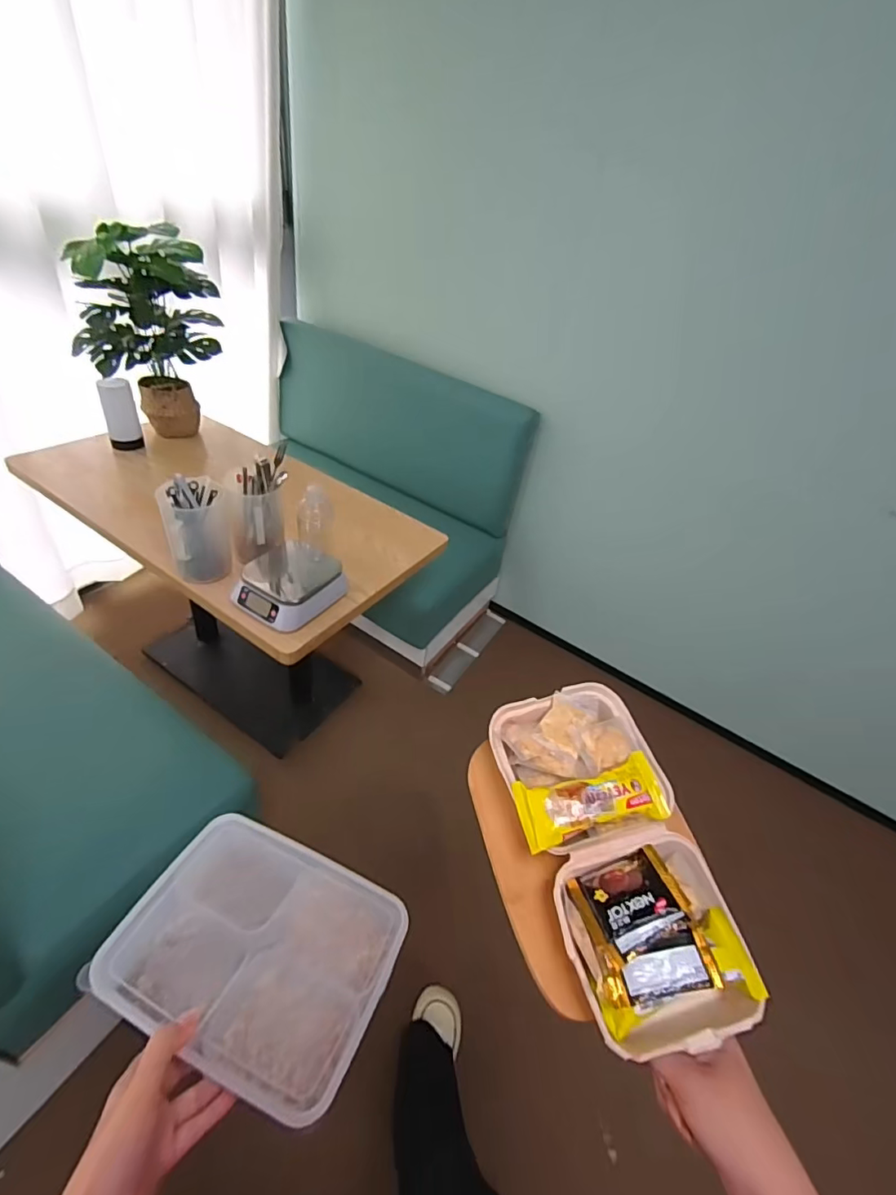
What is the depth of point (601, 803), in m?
0.45
